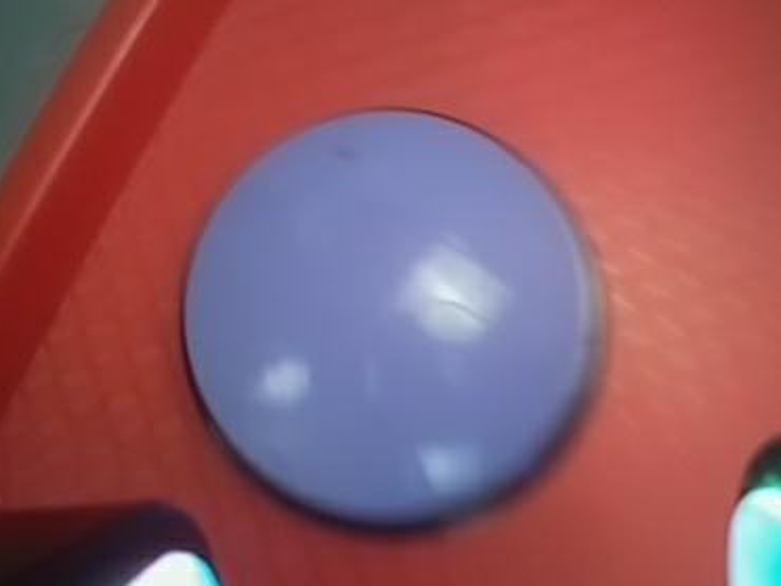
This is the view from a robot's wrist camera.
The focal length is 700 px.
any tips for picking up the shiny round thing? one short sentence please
grip it gently from opposite sides, since its smooth surface could be slippery.
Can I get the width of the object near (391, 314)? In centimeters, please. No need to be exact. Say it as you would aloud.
seven centimetres
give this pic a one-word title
roundness
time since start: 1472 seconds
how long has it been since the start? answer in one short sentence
it's been 1472 seconds since the start.
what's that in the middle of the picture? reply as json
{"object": "glossy purple-blue disc"}
